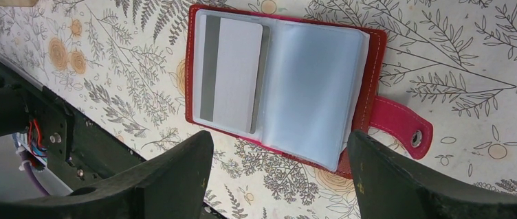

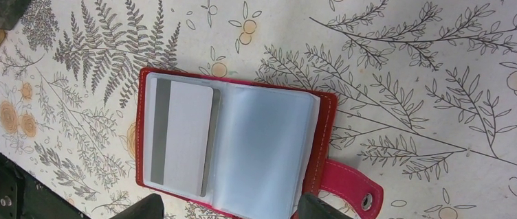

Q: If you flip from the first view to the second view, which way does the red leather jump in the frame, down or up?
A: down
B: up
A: A
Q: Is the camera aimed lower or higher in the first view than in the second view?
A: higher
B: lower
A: B
